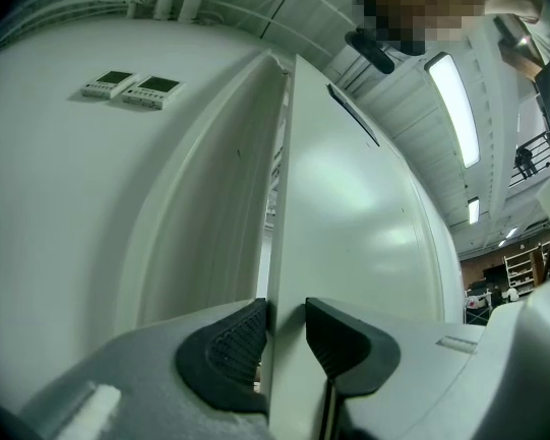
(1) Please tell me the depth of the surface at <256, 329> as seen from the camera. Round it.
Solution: The camera is 8 cm from the surface at <256, 329>.
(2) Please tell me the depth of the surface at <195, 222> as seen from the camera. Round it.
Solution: The camera is 14 cm from the surface at <195, 222>.
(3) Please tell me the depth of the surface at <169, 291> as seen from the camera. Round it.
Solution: The camera is 11 cm from the surface at <169, 291>.
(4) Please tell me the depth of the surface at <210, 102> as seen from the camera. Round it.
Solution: The camera is 21 cm from the surface at <210, 102>.
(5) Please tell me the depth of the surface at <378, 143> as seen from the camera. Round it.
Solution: The camera is 45 cm from the surface at <378, 143>.
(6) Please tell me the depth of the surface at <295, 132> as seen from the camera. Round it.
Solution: The camera is 16 cm from the surface at <295, 132>.
